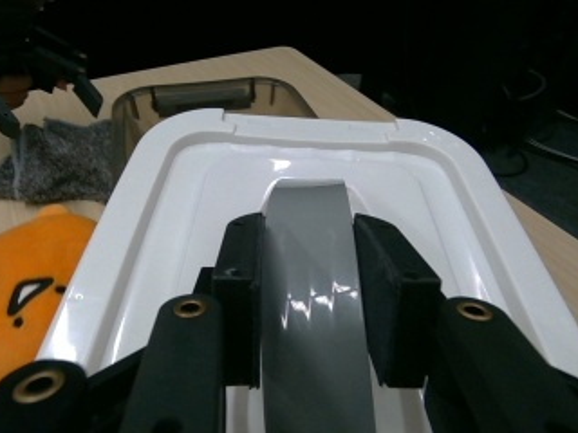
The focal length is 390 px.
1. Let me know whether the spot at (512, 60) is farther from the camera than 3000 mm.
No.
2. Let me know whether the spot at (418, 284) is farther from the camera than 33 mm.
Yes.
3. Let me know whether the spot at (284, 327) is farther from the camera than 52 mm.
Yes.
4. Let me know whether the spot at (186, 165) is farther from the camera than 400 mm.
No.
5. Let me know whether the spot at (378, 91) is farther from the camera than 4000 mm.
No.
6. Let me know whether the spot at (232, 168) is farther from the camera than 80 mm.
Yes.
